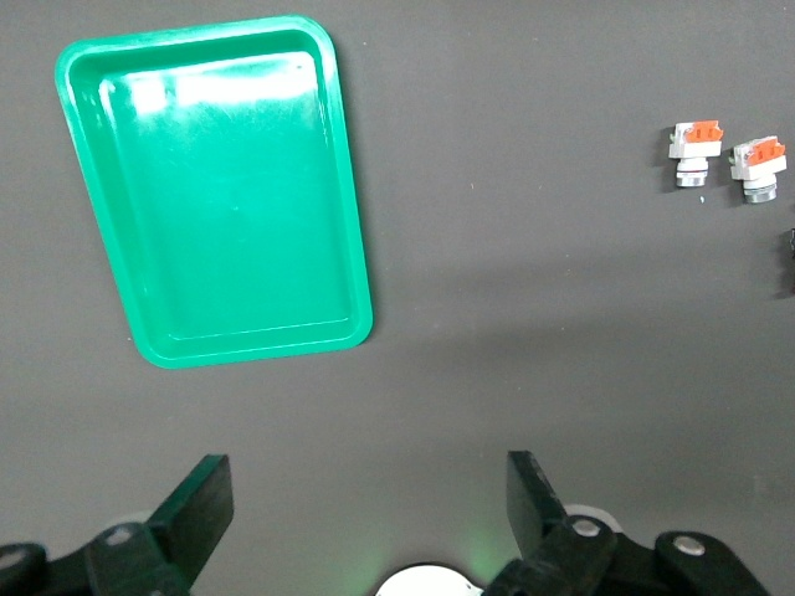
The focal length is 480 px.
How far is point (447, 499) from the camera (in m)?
0.627
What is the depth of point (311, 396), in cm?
57.8
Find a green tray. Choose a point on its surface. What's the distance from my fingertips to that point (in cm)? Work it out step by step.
Where the fingertips would meet: at (371, 485), depth ≈ 16.4 cm
Green tray: at (208, 129), depth ≈ 48.5 cm
Forward = object depth - fingertip depth = 48.5 - 16.4 = 32.1 cm
Right of the fingertips ≈ -18.5 cm
Down from the fingertips ≈ -23.8 cm
Distance = √(forward² + right² + down²) = √(32.1² + (-18.5)² + (-23.8)²) = 44.0 cm
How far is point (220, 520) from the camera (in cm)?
14.4
